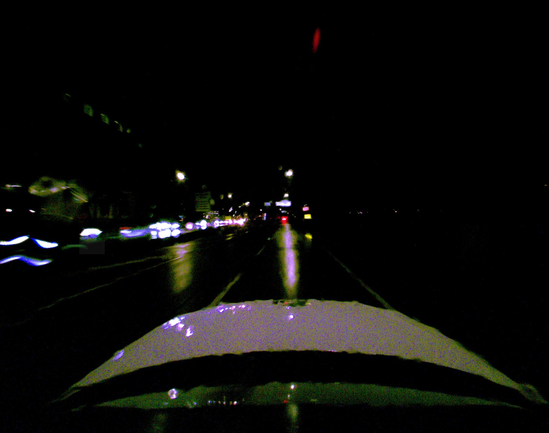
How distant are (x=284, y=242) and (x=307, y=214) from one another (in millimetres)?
41155

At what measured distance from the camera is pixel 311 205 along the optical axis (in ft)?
112

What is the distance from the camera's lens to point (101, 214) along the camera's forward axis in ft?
150

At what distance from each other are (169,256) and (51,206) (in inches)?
2110

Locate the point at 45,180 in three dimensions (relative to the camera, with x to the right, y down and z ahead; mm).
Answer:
(-19897, -3148, 20749)

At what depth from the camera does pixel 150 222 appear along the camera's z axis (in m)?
50.2

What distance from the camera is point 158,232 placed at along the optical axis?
35687 millimetres

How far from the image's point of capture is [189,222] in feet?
74.0

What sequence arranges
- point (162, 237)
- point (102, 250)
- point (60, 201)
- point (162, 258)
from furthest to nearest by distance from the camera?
point (60, 201)
point (162, 237)
point (102, 250)
point (162, 258)

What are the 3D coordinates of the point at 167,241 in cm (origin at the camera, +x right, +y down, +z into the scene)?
(-630, 147, 1370)

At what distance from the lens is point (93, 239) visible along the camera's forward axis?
1537 centimetres

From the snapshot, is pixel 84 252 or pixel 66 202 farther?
pixel 66 202

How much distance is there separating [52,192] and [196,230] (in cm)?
4252

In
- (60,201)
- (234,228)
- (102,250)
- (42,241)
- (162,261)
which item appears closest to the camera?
(162,261)

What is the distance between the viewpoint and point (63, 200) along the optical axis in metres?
46.1

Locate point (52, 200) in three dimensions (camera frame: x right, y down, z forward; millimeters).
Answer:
(-43052, -3086, 46102)

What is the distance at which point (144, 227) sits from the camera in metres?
47.8

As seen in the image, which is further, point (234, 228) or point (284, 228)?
point (284, 228)

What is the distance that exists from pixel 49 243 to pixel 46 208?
4646 centimetres

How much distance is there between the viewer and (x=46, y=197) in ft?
150

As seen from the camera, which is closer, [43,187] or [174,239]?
[174,239]

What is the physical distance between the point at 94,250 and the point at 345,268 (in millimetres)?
10548

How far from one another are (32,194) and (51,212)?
31.9 metres
